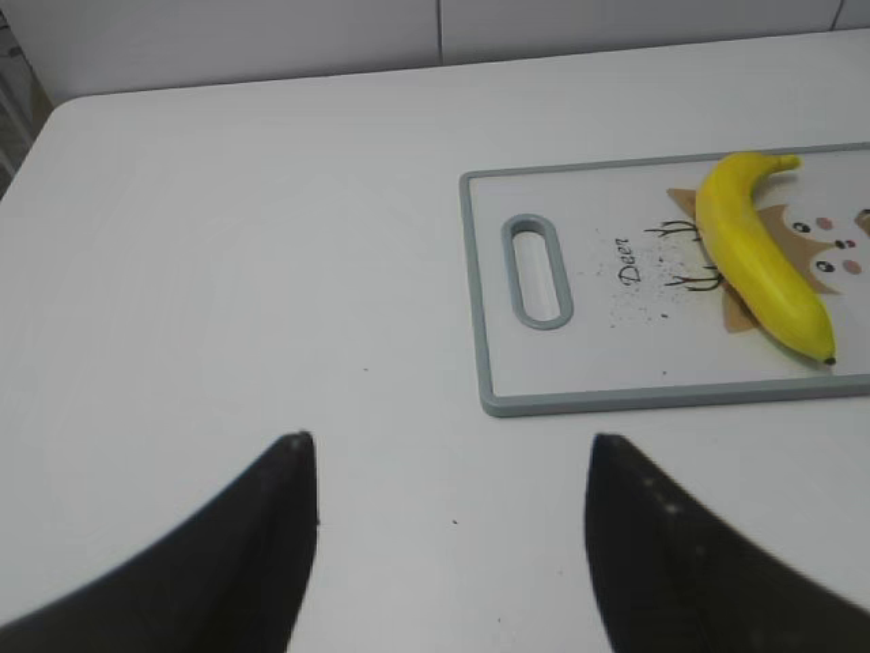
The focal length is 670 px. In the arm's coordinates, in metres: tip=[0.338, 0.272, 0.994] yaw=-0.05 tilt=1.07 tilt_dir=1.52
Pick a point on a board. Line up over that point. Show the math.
Board: at (598, 395)
Spot straight below the gripper: below the picture
Error right in the picture ≈ 0.092 m
Error up in the picture ≈ 0.168 m
Picture right, in the arm's axes = (cos(yaw), sin(yaw)) = (cos(-0.05), sin(-0.05)) = (0.999, -0.050)
Picture up, in the arm's axes = (-sin(yaw), cos(yaw)) = (0.050, 0.999)
Move = error right × picture right + error up × picture up = 0.092 × (0.999, -0.050) + 0.168 × (0.050, 0.999) = (0.100, 0.163) m
Goal = tip + move = (0.338, 0.272) + (0.100, 0.163) = (0.438, 0.435) m
Distance to move = √(0.100² + 0.163²) = 0.191 m
Already lined up (within 0.02 m)? 0.191 ≥ 0.02, so no
